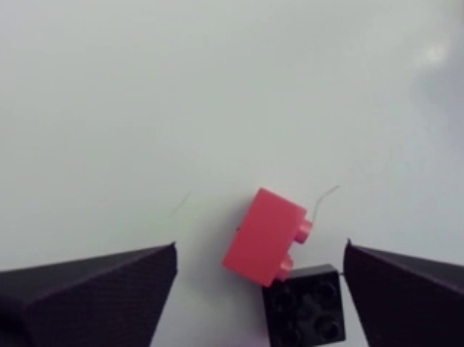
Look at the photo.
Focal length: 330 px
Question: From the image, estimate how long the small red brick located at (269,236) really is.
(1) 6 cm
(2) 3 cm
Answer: 2

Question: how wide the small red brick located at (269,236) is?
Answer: 2 cm

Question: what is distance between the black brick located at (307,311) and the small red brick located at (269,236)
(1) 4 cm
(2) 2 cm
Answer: 1

